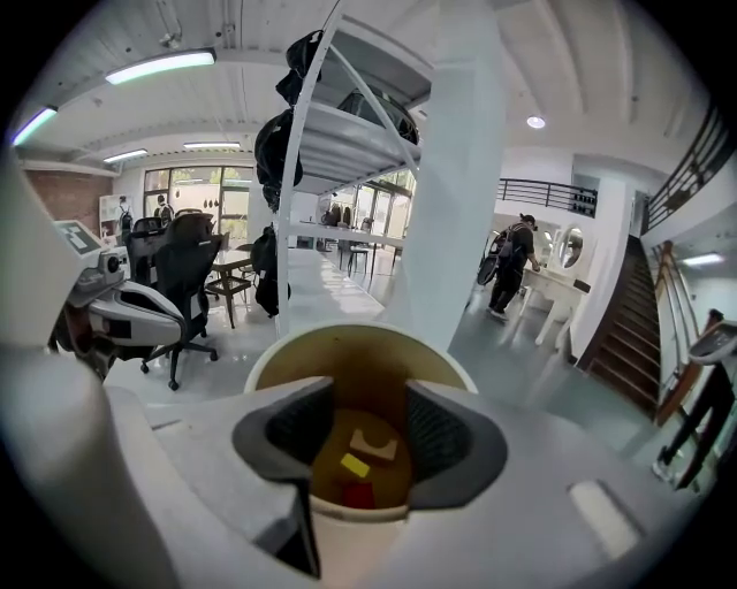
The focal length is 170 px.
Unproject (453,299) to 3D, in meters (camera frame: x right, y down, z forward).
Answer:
(0.324, 0.019, 0.644)

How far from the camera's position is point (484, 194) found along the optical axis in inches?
19.46

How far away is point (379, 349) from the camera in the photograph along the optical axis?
206 millimetres

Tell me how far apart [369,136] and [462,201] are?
46.5 centimetres

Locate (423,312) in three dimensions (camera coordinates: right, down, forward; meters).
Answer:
(0.198, 0.065, 0.632)

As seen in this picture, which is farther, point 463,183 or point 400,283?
point 400,283

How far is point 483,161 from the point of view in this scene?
0.43 meters

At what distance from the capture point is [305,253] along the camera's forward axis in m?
2.18

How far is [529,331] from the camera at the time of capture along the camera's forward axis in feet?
6.25

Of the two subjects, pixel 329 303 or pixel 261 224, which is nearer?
pixel 329 303

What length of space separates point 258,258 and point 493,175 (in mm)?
988

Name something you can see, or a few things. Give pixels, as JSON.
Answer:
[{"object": "yellow block", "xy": [355, 466]}, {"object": "red block", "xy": [358, 496]}, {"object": "tan block", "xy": [358, 442]}]

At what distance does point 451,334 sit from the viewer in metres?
0.76

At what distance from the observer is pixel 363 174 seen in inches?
42.11

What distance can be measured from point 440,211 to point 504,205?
5780mm

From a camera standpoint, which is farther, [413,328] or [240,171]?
[240,171]

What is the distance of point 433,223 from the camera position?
54.7 cm

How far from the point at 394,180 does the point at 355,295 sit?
524.0 cm
